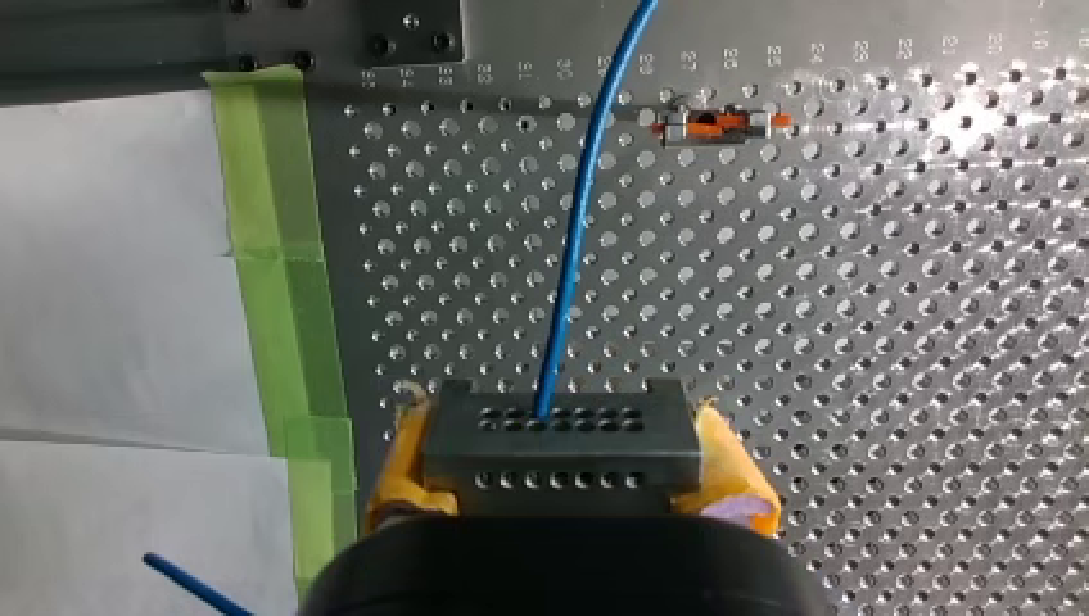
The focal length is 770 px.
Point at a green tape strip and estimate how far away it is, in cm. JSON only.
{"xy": [263, 129], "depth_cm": 40.5}
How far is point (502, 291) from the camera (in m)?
0.415
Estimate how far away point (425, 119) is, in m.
0.395
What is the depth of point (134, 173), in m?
0.420
